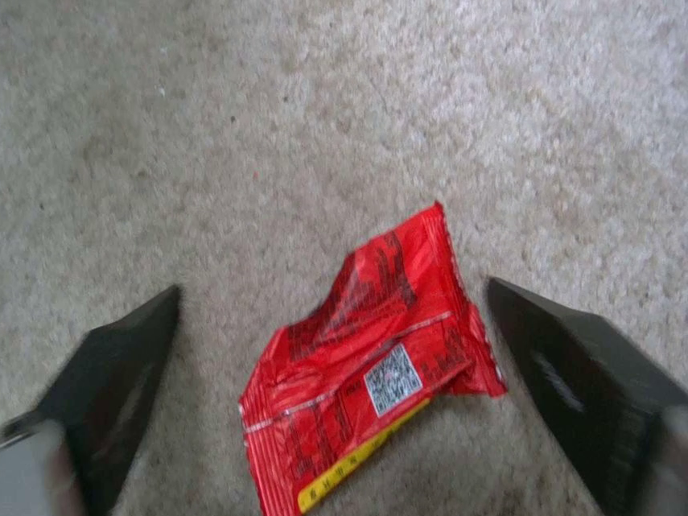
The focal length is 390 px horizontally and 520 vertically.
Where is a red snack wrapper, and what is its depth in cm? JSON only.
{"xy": [366, 363], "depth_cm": 10.0}
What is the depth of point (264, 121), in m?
0.13
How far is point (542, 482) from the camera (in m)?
0.10
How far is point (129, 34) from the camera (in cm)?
14.0
